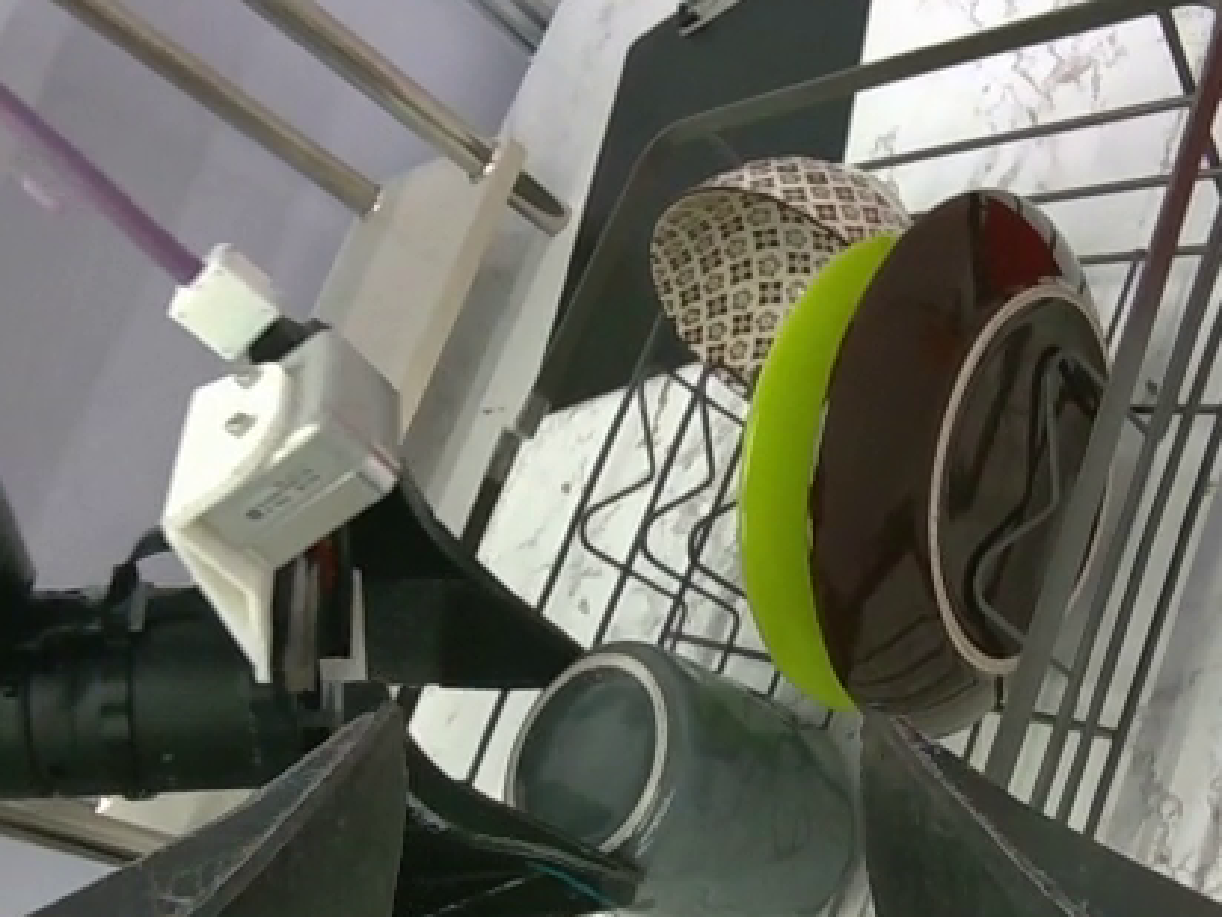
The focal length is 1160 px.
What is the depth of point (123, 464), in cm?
81.2
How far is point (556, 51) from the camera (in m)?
0.89
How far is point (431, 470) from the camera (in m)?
0.76
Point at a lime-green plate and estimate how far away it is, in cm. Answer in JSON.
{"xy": [793, 381], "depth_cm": 31.3}
